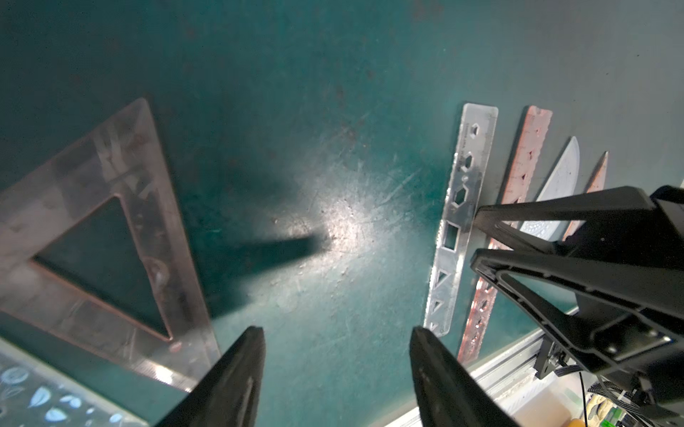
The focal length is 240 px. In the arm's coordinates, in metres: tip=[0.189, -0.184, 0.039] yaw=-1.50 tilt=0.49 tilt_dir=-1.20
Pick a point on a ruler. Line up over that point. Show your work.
Ruler: at (538, 117)
Spot straight below the gripper: (310, 294)
Gap right in the image ≈ 0.172 m
Gap up in the image ≈ 0.080 m
Image right, in the arm's axes = (cos(yaw), sin(yaw)) = (cos(-1.50), sin(-1.50)) = (0.071, -0.997)
Image up, in the arm's axes = (-sin(yaw), cos(yaw)) = (0.997, 0.071)
Move = gap right × image right + gap up × image up = 0.172 × (0.071, -0.997) + 0.080 × (0.997, 0.071) = (0.092, -0.166) m
Target = tip + move = (0.189, -0.184) + (0.092, -0.166) = (0.281, -0.350) m
Distance to move = √(0.092² + (-0.166)²) = 0.190 m
Lined up before the move (within 0.02 m)? 0.190 ≥ 0.02, so no
